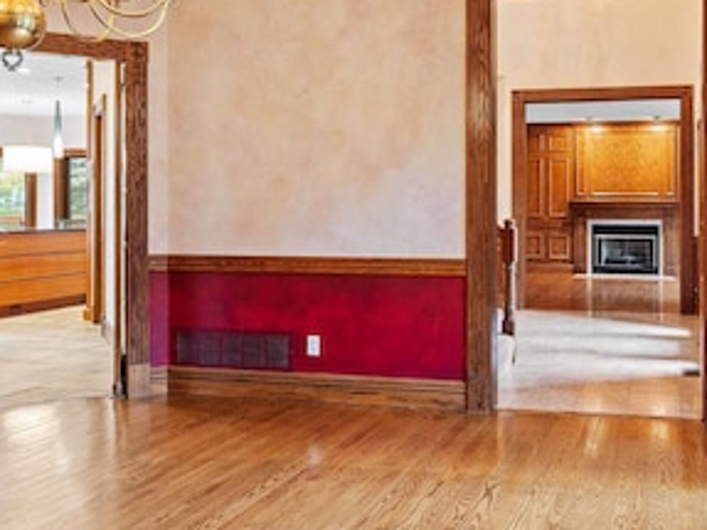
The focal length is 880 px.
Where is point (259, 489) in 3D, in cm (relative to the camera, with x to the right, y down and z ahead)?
(-36, 90, 363)

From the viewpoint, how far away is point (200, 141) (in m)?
5.55

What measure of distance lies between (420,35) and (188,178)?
1666 millimetres

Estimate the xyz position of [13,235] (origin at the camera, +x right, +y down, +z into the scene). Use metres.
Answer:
(-3.48, -0.31, 10.06)

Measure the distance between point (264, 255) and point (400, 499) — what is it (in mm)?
2322

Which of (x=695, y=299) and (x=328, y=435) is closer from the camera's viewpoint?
(x=328, y=435)

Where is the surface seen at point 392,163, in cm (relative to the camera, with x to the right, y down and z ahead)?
(24, -58, 508)

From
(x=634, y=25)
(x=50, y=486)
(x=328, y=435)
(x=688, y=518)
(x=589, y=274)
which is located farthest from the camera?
(x=589, y=274)

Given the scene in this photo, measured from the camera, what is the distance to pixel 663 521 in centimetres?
300

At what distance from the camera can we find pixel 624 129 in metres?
13.5

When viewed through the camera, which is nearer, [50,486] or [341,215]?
[50,486]

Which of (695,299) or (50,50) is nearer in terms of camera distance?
(50,50)

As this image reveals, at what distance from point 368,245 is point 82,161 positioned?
441 inches

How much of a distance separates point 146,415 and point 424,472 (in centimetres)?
194

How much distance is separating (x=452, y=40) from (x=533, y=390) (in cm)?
218

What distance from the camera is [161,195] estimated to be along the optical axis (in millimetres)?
5611

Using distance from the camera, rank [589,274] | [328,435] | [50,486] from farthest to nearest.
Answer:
[589,274] > [328,435] > [50,486]

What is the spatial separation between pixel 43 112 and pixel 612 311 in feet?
33.2

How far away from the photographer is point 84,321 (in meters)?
9.39

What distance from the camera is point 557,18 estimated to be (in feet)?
30.1

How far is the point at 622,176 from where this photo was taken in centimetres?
1343

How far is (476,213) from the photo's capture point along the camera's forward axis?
193 inches

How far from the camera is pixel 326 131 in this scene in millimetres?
5235
